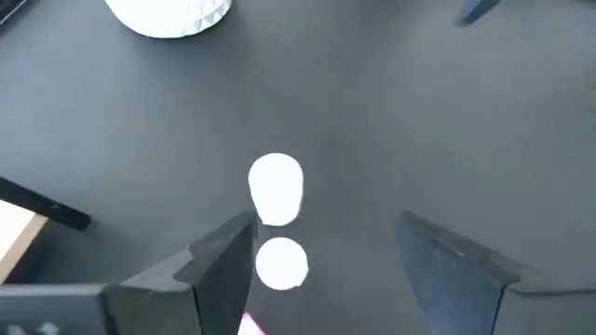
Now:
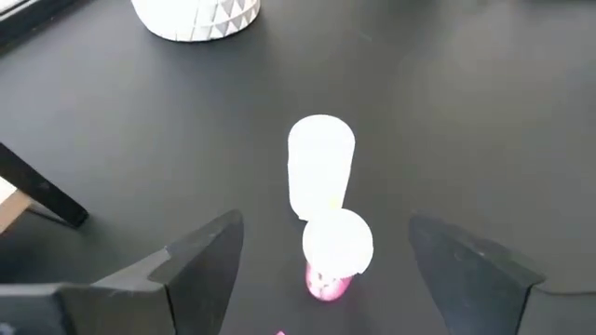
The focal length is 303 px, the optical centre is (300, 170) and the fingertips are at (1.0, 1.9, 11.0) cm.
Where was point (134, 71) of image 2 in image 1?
[116, 72]
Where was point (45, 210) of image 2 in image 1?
[55, 222]
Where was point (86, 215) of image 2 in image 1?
[89, 219]
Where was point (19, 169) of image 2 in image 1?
[30, 198]
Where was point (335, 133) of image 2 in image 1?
[287, 168]
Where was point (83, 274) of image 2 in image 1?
[94, 270]
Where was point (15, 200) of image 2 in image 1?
[34, 222]
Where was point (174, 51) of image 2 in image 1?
[153, 48]
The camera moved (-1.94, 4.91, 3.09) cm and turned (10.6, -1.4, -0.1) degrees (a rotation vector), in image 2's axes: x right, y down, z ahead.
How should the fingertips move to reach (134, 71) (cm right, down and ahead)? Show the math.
Match in image 1: (116, 72)
Lens distortion: small
With the camera's turn undone = (116, 72) rotated by (-10.6, 1.4, 0.1) degrees = (133, 132)
Shift in y = 132 - 71 = 61 px
Pixels from centre = 132 - 170 = -38 px
Depth = (focal length * move down - pixels from centre * move ahead) / shift = (303 * 4.91 - (-38) * 3.09) / 61 = (1487.73 - (-117.42)) / 61 = 1605.15 / 61 = 26.3 cm
Right of the camera ~ -14.6 cm
Down from the camera ~ -8.8 cm
Offset = (right, down, depth) - fingertips = (-14.6, -8.8, 26.3) - (1.0, 1.9, 11.0) = (-15.6, -10.7, 15.3) cm
Between the fingers? no
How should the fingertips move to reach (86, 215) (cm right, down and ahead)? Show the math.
Match in image 1: (89, 219)
Lens distortion: small
With the camera's turn undone = (89, 219) rotated by (-10.6, 1.4, 0.1) degrees = (90, 277)
Shift in y = 277 - 215 = 62 px
Pixels from centre = 277 - 170 = 107 px
Depth = (focal length * move down - pixels from centre * move ahead) / shift = (303 * 4.91 - 107 * 3.09) / 62 = (1487.73 - 330.63) / 62 = 1157.1 / 62 = 18.7 cm
Right of the camera ~ -13.4 cm
Down from the camera ~ 2.8 cm
Offset = (right, down, depth) - fingertips = (-13.4, 2.8, 18.7) - (1.0, 1.9, 11.0) = (-14.4, 0.9, 7.7) cm
Between the fingers? no
